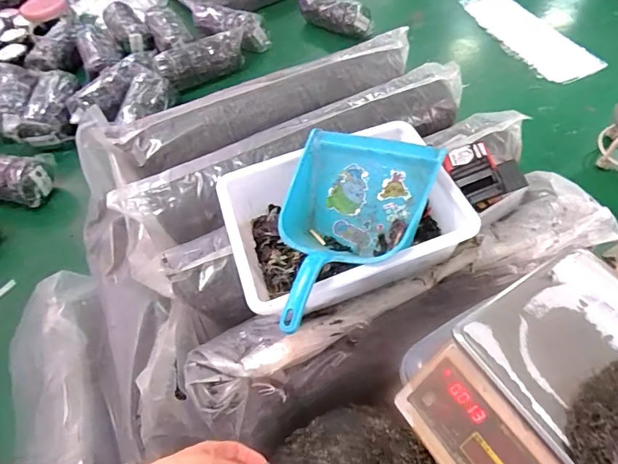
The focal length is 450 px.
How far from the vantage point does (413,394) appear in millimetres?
576

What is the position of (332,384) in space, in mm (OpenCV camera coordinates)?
(38, 232, 690)

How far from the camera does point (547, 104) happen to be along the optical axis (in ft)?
6.462

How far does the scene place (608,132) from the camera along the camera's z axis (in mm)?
1784

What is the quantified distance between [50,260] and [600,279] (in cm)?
202.5

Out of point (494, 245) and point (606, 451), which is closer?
point (606, 451)

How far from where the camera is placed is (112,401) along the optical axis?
1.315 m

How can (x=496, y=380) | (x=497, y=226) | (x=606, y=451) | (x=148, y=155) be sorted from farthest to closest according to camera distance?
(x=148, y=155), (x=497, y=226), (x=496, y=380), (x=606, y=451)

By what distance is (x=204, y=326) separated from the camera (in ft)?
2.492

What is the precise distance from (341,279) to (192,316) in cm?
27.8

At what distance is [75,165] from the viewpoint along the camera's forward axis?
216.6 centimetres

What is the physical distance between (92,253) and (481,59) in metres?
1.976

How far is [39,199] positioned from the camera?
2.013 metres

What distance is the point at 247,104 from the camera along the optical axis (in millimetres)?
1030

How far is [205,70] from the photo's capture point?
241.5cm

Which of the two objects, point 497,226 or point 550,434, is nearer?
point 550,434

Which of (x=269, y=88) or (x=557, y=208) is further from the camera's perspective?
(x=269, y=88)

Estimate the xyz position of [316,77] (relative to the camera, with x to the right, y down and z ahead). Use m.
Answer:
(0.021, -0.360, 1.033)

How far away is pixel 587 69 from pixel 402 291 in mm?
2067

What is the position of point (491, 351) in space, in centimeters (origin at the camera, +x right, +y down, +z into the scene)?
(21.5, 14.1, 51.5)

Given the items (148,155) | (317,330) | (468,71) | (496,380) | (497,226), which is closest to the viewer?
(496,380)

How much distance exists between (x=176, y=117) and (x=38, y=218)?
1549mm

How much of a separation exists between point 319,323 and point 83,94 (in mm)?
2178
